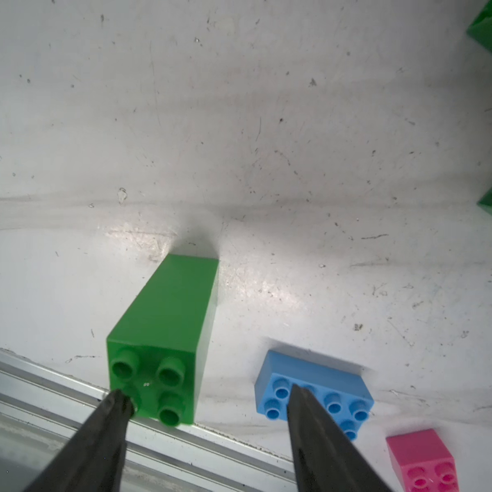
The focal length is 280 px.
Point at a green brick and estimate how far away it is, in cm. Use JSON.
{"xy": [159, 337], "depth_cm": 9.6}
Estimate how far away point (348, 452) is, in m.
0.065
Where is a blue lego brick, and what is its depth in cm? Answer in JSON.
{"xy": [340, 390], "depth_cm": 16.4}
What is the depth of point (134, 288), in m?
0.174
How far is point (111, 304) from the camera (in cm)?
17.9
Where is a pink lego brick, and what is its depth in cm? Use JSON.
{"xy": [424, 465], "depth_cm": 17.5}
